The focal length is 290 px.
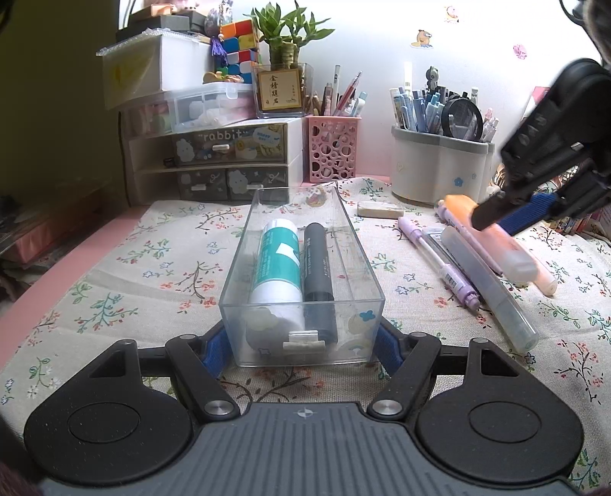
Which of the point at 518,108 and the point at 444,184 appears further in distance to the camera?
the point at 518,108

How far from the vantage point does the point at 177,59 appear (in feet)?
0.796

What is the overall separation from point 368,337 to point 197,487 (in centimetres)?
9.4

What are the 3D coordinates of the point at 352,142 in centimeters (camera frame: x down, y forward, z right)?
(-16.0, 37.0, 6.8)

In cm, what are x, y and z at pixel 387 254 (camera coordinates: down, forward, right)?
(-0.3, 23.5, 7.1)

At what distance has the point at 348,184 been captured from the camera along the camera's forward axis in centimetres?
34.8

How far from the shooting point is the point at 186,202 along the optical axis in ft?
1.084

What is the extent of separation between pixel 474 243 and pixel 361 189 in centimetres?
19.4

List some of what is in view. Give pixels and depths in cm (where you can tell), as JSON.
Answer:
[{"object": "clear plastic tray", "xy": [359, 267]}, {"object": "dark grey marker", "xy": [319, 275], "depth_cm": 16.9}, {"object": "teal glue stick", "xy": [277, 263], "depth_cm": 16.8}]

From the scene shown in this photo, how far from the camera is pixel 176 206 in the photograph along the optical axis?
1.054 feet

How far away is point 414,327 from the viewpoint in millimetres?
162

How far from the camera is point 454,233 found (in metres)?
0.213

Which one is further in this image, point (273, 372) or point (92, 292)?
point (92, 292)

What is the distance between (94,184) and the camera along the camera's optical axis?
0.442 m

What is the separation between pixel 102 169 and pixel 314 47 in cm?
39.9

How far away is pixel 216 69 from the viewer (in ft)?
1.073

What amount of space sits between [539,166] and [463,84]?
362mm
